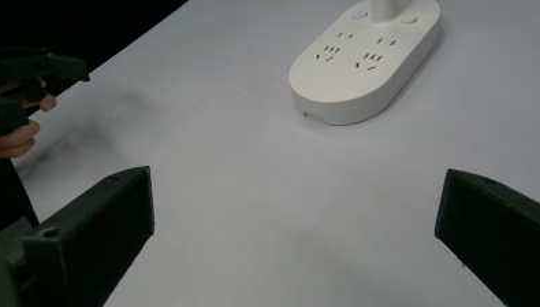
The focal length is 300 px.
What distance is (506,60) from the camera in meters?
0.256

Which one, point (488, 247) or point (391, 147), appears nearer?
point (488, 247)

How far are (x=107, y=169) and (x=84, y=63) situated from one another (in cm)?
11.9

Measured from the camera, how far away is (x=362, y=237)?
20.1 centimetres

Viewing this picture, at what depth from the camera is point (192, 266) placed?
0.228m

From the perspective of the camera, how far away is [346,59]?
10.89 inches

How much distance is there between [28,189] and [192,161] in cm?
23.3

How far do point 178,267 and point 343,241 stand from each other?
0.420ft

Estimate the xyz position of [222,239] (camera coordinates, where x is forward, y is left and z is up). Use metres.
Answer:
(0.234, 0.038, -0.068)

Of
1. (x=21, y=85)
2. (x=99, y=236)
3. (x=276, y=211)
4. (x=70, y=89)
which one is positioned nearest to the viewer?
(x=99, y=236)

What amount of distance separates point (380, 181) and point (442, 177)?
1.60 inches

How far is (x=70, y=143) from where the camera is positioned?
398mm

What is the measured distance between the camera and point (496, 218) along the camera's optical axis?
0.239 ft

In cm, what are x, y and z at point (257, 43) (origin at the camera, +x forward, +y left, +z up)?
(40.6, 1.7, 15.1)

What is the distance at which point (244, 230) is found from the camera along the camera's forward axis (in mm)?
233

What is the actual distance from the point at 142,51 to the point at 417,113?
460 mm

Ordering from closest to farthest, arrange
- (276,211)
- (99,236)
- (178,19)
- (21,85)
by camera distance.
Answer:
(99,236)
(276,211)
(21,85)
(178,19)

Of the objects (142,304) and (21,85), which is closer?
(142,304)

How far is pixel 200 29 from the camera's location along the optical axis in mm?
495

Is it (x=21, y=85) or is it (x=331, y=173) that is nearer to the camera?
(x=331, y=173)

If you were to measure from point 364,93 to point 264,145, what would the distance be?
10.0 centimetres

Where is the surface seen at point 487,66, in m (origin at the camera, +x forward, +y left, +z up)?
(0.259, -0.188, 0.075)

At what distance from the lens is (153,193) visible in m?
0.289
